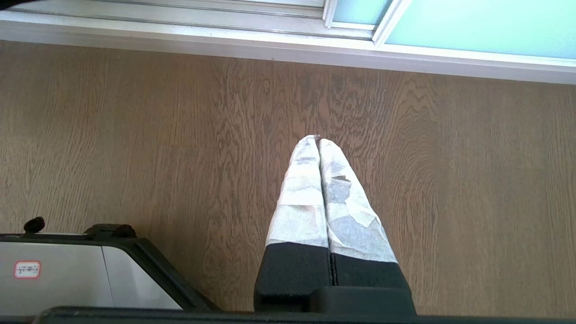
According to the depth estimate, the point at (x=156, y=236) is 25.4 inches from the camera.
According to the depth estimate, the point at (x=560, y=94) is 28.6 inches from the camera.
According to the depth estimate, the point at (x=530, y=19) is 20.9 inches from the camera.
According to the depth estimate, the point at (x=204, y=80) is 27.2 inches from the camera.
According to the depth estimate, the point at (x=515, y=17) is 20.7 inches from the camera.
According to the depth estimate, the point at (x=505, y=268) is 26.7 inches from the camera.
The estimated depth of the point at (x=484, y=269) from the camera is 26.5 inches.
